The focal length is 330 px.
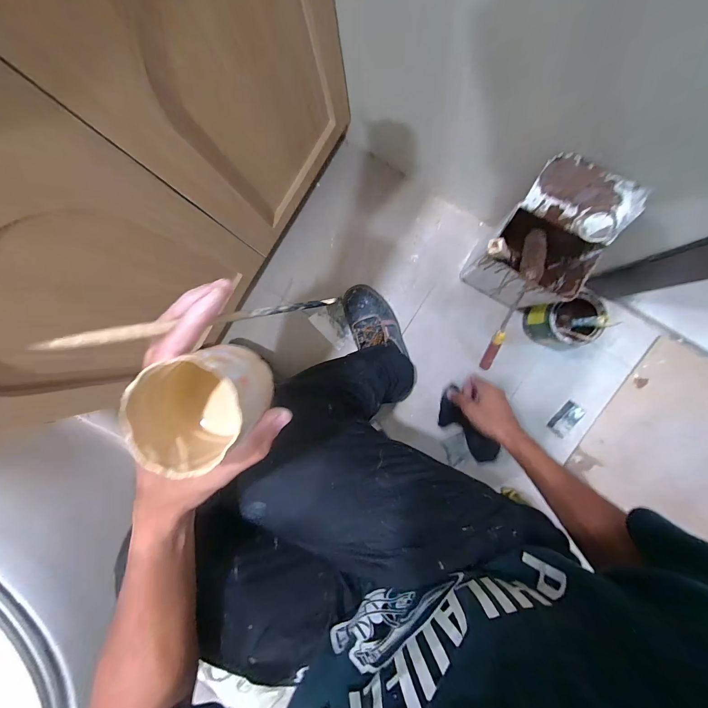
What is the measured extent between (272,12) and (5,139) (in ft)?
1.126

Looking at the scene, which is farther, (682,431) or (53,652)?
(682,431)

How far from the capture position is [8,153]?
10.01 inches

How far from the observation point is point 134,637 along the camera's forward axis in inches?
9.89

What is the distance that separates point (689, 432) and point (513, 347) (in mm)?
450

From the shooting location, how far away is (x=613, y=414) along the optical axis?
76.3 cm

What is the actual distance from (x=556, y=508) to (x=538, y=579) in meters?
0.186

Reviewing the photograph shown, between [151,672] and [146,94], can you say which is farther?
[146,94]

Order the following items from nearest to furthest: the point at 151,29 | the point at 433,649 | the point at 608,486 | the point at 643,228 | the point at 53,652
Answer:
the point at 433,649
the point at 151,29
the point at 53,652
the point at 643,228
the point at 608,486

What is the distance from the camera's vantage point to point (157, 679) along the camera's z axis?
263 mm

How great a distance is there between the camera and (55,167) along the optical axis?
0.285 m

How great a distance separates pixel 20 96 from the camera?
0.240 meters

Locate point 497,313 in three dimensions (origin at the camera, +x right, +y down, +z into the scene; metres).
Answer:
(0.333, -0.095, 0.765)

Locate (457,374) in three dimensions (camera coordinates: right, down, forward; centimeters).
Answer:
(24.8, 4.7, 79.2)

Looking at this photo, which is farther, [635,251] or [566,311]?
[566,311]

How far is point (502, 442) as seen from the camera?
0.509 metres

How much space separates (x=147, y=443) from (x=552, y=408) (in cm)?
84.8

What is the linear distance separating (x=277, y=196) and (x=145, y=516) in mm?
587

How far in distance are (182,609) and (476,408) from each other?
0.470 metres

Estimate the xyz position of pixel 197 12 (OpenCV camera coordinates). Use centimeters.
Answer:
(-15.7, -34.1, 32.3)

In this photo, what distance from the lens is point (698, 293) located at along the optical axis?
746mm

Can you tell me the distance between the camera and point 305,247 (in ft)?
2.604

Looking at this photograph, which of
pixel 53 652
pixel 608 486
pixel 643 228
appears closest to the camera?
pixel 53 652
